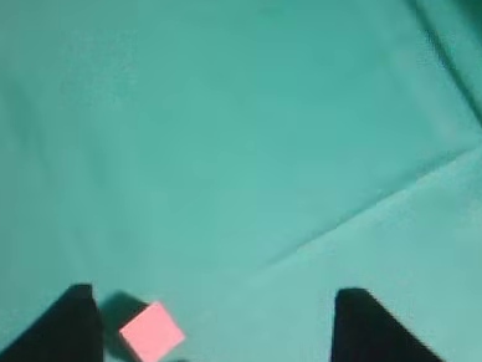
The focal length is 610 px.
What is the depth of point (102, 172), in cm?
45.7
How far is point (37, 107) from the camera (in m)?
0.463
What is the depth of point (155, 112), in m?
0.487
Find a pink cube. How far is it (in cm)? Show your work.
Location: (152, 334)
Endpoints: (132, 351), (171, 318)
Size in pixels = √((171 - 132)² + (351 - 318)²) = 51 px
Real size ≈ 3.2 cm
Distance from the camera = focal length × real size / size in pixels = 610 × 3.2 / 51 = 38.3 cm
